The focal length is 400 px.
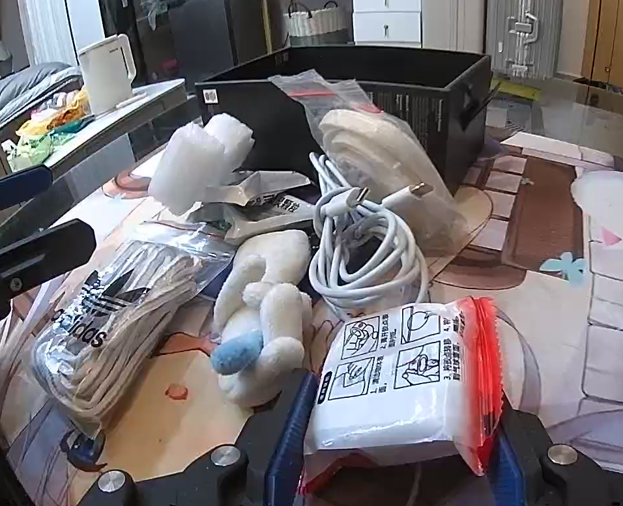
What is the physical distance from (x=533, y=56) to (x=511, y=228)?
1764 millimetres

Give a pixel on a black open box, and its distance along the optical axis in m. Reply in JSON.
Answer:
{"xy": [438, 91], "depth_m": 0.176}

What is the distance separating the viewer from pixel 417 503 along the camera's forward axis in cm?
10.3

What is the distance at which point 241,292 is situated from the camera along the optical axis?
0.493 ft

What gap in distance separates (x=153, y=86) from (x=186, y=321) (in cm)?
125.9

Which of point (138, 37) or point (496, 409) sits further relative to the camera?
point (138, 37)

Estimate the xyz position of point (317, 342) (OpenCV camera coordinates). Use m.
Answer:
(0.002, 0.035, 0.156)

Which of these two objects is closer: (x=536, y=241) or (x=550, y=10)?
(x=536, y=241)

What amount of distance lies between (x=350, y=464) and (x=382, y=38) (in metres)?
2.064

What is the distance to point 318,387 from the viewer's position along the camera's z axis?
0.112m

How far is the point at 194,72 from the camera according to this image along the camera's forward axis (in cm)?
237.5

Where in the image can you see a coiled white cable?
(366, 248)

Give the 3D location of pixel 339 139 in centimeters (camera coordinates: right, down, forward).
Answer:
(1.1, -4.9, 16.9)

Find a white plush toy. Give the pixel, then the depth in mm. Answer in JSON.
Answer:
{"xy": [262, 313], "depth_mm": 138}

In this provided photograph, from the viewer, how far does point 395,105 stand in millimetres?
191

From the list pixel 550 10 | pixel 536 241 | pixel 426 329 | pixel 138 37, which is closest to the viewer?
pixel 426 329

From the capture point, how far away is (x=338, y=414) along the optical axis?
10.0 cm

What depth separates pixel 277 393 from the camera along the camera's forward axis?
13.0cm

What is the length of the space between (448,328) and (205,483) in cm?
7.5

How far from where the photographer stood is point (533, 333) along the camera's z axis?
0.145m
